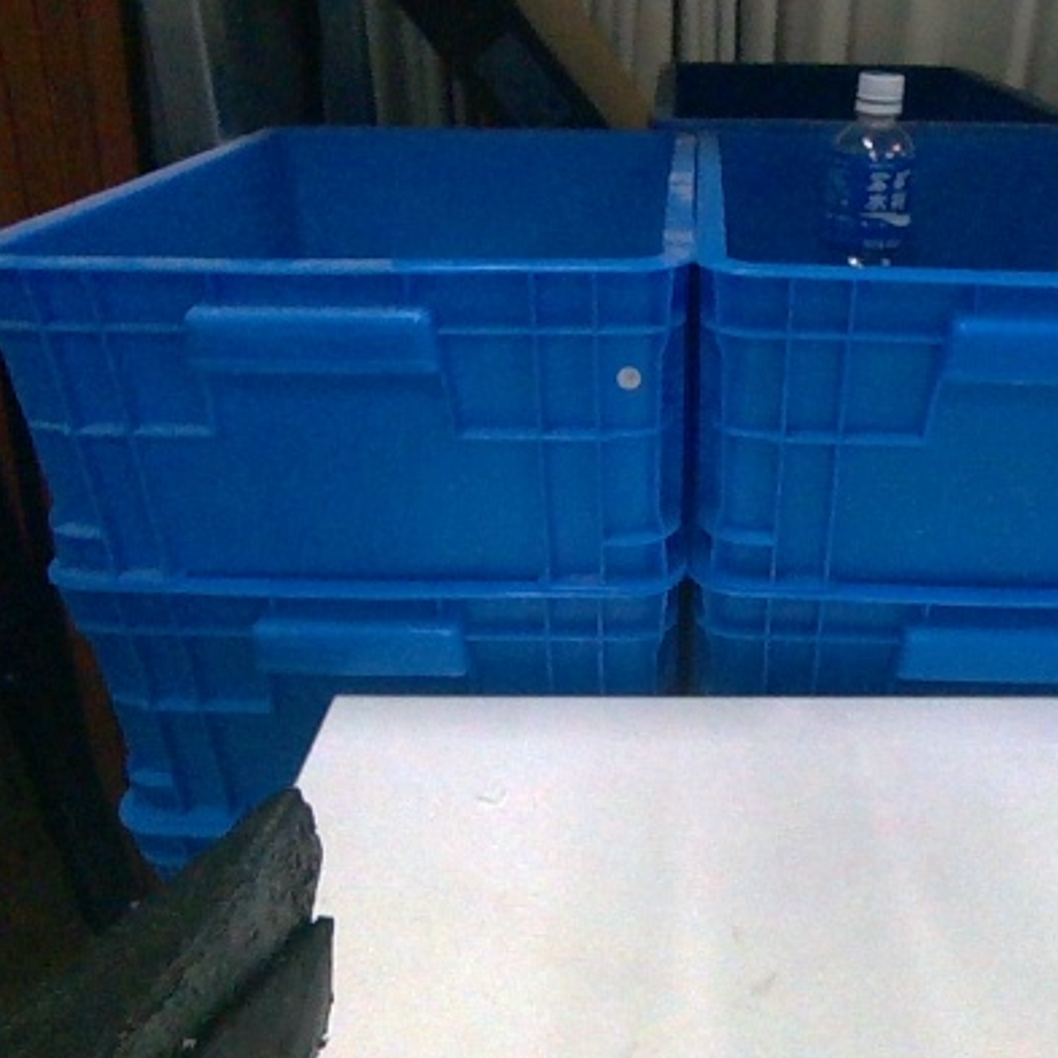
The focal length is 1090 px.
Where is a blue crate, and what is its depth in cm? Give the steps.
Position in the image: (308, 351)
Endpoints: (3, 351), (681, 358)
Size in pixels = √((681 - 3)² + (358 - 351)²) = 678 px
Physical size ≈ 29.2 cm
Distance from the camera = focal length × physical size / size in pixels = 1090 × 29.2 / 678 = 46.9 cm
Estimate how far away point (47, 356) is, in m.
0.464
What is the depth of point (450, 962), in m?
0.400
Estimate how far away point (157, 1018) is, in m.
0.076
